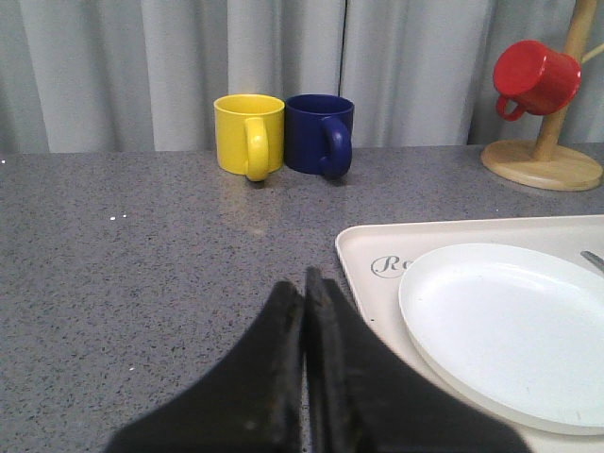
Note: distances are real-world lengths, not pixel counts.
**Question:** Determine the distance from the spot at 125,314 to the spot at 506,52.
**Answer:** 48.7 cm

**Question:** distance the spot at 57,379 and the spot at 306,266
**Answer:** 20.7 cm

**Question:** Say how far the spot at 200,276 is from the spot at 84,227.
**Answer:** 15.0 cm

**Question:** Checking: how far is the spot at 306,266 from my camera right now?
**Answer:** 41.6 cm

